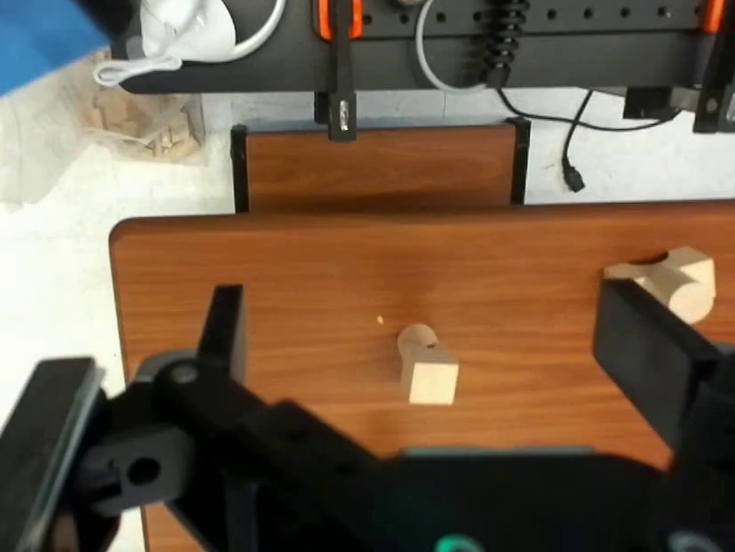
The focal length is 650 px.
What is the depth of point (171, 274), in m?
0.467
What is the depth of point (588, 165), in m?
1.209
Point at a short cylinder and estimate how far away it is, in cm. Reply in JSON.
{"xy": [416, 335], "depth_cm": 47.7}
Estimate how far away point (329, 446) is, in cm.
8.9
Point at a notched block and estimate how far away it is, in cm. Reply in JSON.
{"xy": [433, 383], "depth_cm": 44.8}
